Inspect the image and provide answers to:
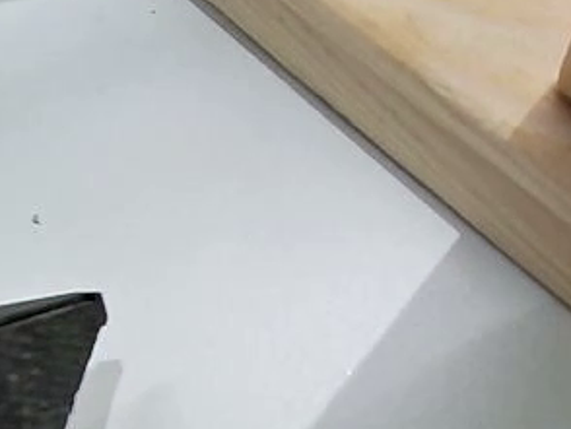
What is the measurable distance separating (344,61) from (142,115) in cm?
5.2

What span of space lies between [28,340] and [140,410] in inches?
1.28

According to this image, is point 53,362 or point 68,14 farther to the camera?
point 68,14

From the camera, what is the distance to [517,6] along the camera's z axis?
13.0 cm

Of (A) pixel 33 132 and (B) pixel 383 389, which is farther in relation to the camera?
(A) pixel 33 132

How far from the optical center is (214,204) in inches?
5.38

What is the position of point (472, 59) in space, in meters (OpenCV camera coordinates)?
(0.038, -0.032, 0.120)

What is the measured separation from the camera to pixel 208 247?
130 mm

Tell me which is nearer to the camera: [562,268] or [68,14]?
[562,268]

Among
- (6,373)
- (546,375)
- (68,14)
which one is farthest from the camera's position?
(68,14)

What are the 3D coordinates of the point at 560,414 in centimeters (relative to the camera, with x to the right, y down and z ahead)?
(5.0, 3.7, 9.9)

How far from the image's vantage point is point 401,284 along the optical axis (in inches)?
4.69

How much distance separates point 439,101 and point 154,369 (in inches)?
2.98

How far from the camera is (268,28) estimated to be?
15.7cm

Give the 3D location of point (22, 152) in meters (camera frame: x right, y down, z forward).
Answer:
(-0.059, -0.013, 0.152)

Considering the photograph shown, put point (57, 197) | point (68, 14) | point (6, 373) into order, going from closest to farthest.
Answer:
point (6, 373) < point (57, 197) < point (68, 14)

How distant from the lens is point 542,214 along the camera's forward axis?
0.107 metres

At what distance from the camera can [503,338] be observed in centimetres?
10.9

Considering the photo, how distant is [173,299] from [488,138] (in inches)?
2.75

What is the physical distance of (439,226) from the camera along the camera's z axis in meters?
0.127

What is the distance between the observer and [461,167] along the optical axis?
0.393ft

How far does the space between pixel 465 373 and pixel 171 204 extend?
7.4 cm
